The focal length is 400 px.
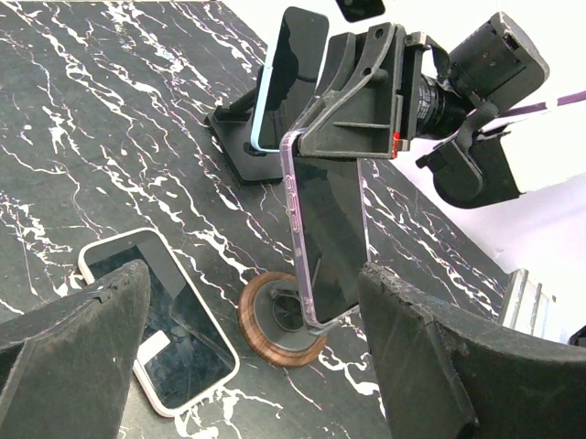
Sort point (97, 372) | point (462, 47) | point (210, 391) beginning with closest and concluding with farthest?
point (97, 372)
point (210, 391)
point (462, 47)

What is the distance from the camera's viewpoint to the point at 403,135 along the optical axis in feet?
1.053

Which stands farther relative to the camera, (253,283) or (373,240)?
(373,240)

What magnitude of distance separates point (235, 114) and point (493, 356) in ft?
1.576

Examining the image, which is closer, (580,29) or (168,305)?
(168,305)

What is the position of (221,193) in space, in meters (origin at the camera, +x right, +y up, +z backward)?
(-0.081, 0.029, -0.439)

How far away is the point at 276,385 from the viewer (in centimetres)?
33.8

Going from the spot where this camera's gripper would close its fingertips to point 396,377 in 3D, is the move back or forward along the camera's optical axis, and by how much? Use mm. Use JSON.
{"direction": "back", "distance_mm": 37}

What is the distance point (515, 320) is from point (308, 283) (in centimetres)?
44.2

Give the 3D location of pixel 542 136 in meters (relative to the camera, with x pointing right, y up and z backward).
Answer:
(0.199, 0.066, -0.332)

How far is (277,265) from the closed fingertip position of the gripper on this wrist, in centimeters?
27.3

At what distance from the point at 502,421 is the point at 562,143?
330 mm

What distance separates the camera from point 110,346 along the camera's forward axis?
10.6 cm

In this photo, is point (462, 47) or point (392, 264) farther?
point (392, 264)

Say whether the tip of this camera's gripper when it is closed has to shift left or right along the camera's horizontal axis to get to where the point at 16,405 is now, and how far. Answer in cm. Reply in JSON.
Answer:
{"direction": "left", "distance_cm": 3.3}

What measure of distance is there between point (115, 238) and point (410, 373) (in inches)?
11.37

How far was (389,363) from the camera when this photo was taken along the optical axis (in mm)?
117

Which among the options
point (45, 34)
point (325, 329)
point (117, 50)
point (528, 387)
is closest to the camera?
point (528, 387)

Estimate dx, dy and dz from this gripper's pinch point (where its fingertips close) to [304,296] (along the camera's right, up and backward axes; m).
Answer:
(0.023, -0.039, -0.149)

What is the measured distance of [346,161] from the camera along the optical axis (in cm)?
32.6

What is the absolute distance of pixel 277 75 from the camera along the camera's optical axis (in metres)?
0.410

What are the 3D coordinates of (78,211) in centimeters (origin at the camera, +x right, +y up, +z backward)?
(-19.0, 0.7, -33.5)

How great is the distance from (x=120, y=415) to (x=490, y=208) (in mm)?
666

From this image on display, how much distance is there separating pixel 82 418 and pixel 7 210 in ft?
0.938

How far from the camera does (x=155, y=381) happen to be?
276 millimetres

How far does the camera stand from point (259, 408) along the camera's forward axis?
1.042ft

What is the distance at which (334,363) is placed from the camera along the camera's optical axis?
38.3 cm
